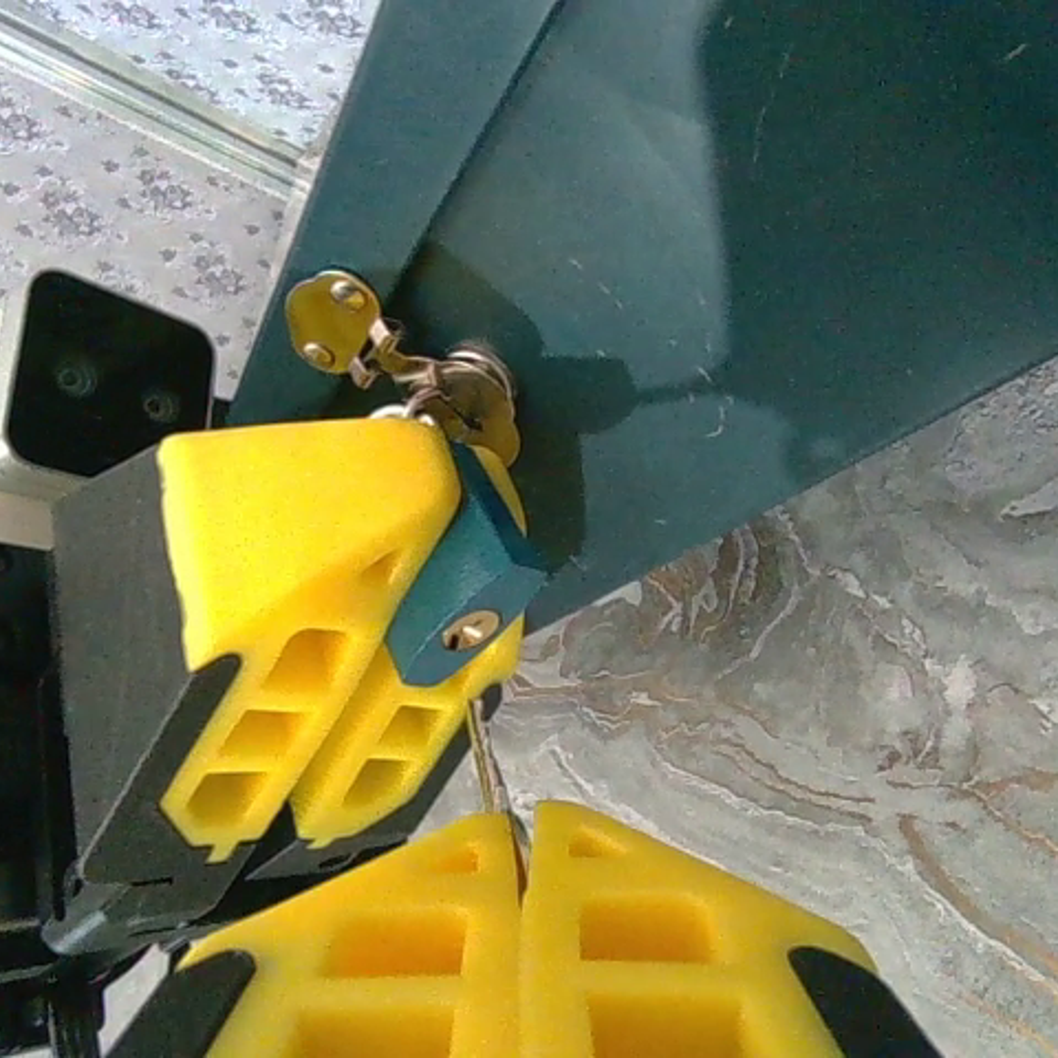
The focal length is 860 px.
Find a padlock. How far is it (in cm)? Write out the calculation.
Position in the image: (468, 569)
Opposite edges: (427, 561), (532, 597)
Size in pixels = √((532 − 427)² + (597 − 561)²) = 111 px
Physical size ≈ 1.5 cm
Depth = focal length × physical size ÷ size in pixels = 860 × 1.5 ÷ 111 = 11.6 cm
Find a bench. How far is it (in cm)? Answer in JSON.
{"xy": [948, 664], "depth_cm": 16.1}
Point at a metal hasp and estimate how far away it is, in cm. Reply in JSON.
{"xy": [444, 397], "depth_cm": 12.5}
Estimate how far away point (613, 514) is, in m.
0.136
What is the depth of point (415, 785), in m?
0.142
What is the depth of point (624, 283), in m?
0.106
